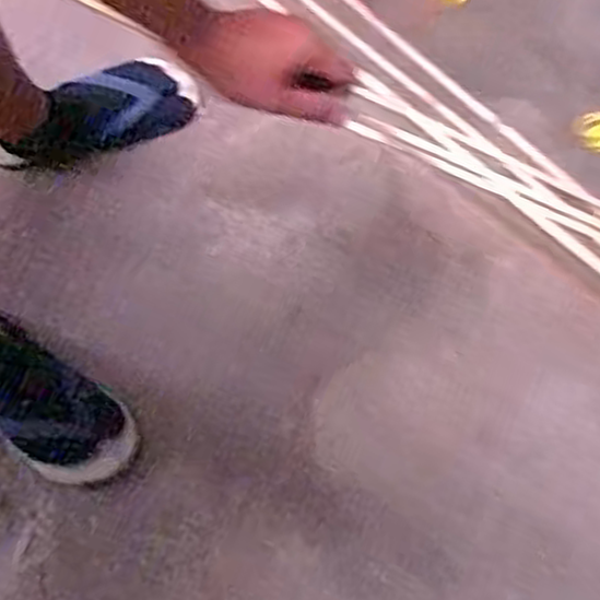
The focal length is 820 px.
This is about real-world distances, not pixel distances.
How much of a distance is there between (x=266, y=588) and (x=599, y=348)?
472 millimetres

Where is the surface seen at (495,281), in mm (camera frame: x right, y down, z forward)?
(241, -21, 998)

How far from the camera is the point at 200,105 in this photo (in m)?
1.082

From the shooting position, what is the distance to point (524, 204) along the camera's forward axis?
3.269 feet

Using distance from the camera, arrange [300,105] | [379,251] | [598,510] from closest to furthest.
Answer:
[300,105] < [598,510] < [379,251]

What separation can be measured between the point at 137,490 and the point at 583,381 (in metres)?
0.537

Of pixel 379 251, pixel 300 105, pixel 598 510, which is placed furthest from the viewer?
pixel 379 251

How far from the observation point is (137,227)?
1096 millimetres

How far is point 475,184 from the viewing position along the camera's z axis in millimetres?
1014

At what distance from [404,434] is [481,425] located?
92 mm

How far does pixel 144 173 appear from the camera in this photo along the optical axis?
3.609 ft

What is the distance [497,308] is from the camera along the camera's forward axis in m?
0.994

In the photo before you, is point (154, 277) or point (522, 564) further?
point (154, 277)

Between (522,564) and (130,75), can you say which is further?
(130,75)

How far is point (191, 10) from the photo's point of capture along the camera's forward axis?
582 mm

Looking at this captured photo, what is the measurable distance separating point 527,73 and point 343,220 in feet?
1.058

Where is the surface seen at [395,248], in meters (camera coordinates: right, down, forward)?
(0.120, -0.064, 1.032)

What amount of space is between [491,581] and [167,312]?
1.640ft

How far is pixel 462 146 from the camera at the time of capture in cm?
102.3

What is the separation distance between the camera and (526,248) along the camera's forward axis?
993mm

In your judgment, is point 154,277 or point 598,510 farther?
point 154,277

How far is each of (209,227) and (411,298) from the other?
276 millimetres

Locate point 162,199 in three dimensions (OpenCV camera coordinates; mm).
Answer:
(-174, -133, 1096)
